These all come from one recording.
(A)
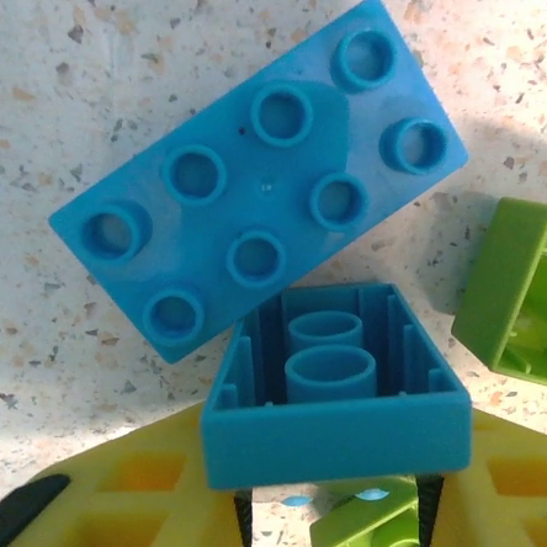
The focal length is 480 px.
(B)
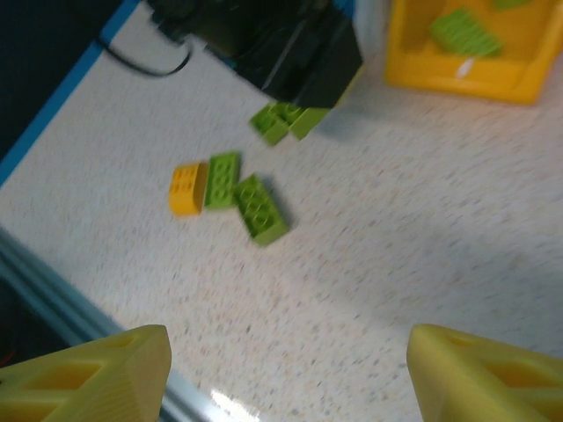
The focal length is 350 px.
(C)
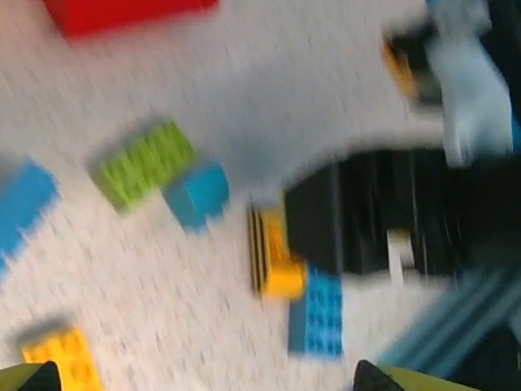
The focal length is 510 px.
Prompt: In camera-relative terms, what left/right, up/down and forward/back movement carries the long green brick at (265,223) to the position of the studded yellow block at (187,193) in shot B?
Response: 8 centimetres to the left, 3 centimetres up and 5 centimetres forward

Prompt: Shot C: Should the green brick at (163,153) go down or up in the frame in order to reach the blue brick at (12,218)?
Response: Down

